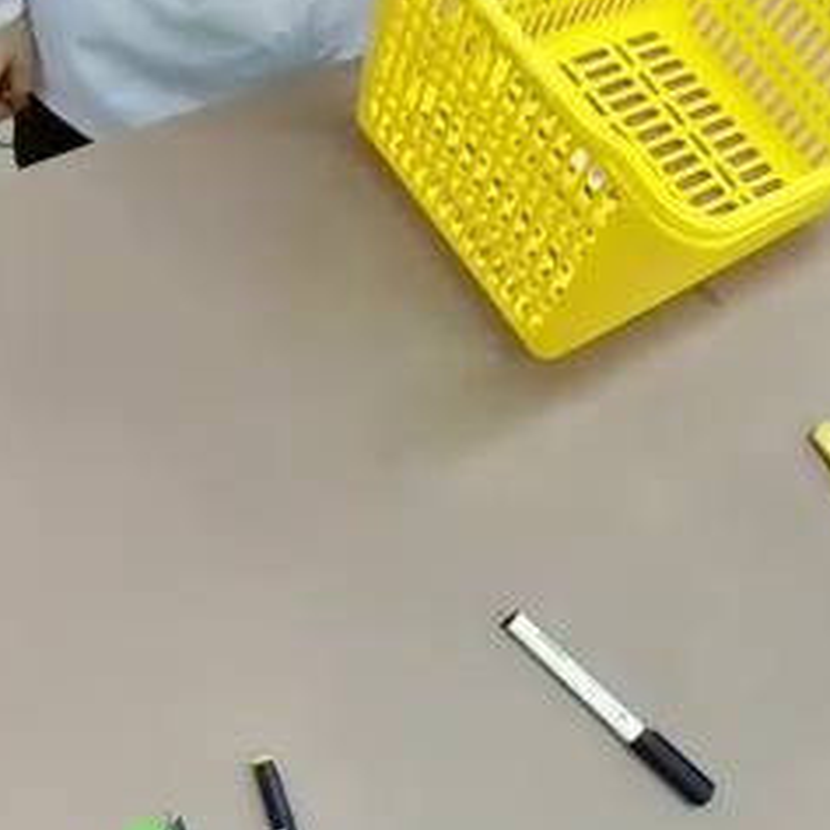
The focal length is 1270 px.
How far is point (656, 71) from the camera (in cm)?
83.0
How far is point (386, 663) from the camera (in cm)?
59.2
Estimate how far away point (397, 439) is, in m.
0.646
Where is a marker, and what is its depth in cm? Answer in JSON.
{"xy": [579, 684], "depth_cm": 61.4}
